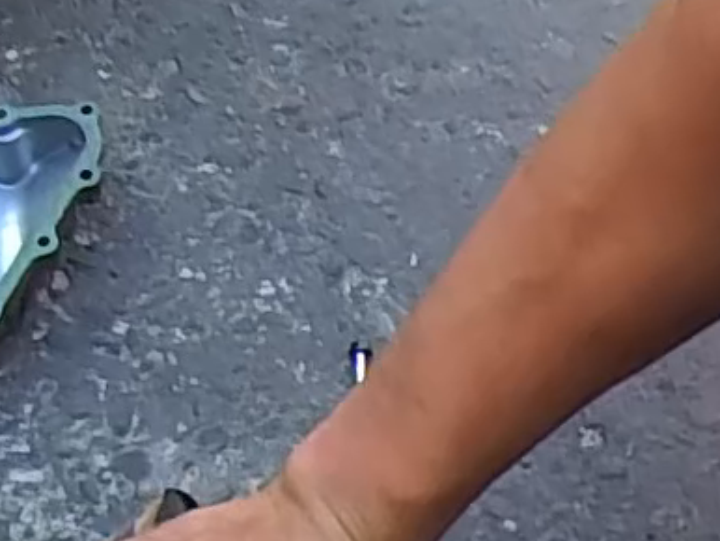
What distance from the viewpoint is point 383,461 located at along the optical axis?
36.0cm

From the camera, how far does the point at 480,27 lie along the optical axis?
0.68 m

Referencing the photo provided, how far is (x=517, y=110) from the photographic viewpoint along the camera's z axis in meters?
0.65

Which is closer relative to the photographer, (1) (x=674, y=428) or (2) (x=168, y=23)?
(1) (x=674, y=428)

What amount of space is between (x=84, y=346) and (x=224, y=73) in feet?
0.63

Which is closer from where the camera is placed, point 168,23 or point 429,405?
point 429,405

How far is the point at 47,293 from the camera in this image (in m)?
0.56

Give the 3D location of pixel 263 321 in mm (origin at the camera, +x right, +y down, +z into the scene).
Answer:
(-50, 27, 565)

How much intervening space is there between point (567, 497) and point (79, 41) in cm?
38.5

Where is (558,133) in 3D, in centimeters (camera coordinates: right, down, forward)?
(6.2, -4.3, 33.9)

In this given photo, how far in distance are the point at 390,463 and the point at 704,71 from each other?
0.16m

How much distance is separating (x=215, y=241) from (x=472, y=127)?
0.17 m

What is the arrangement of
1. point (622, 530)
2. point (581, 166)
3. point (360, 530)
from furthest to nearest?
point (622, 530)
point (360, 530)
point (581, 166)

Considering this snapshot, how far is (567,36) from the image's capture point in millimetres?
685

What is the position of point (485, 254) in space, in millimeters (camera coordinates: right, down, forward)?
(40, -5, 350)

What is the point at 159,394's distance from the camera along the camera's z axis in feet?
1.77

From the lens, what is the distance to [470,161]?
63.2 cm

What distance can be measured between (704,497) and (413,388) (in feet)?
0.79

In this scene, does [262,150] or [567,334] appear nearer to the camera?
[567,334]

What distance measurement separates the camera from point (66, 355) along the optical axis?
0.55 m

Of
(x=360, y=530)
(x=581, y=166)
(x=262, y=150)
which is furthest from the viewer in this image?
(x=262, y=150)

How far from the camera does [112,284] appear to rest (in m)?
0.57

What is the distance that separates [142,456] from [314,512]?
0.17 m
